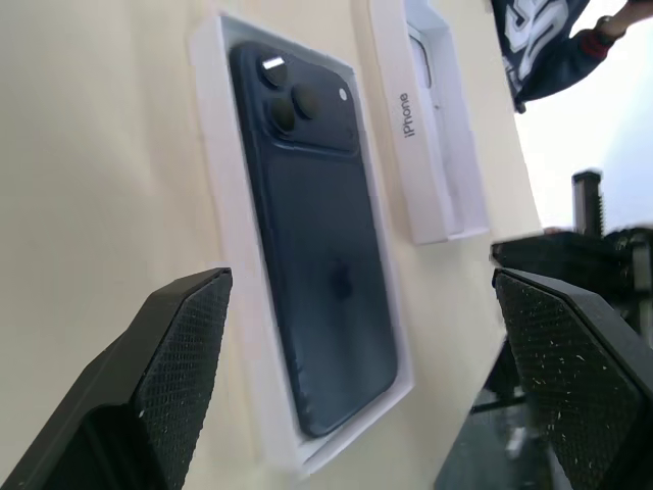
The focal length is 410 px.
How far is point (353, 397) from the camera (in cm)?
17.1
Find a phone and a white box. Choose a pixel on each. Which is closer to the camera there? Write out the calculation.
Phone: at (296, 104), depth ≈ 16.7 cm
White box: at (293, 453), depth ≈ 14.6 cm
Depths: 14.6 < 16.7
Closer to the camera: white box
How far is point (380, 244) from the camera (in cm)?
21.1
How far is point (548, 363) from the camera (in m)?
0.079
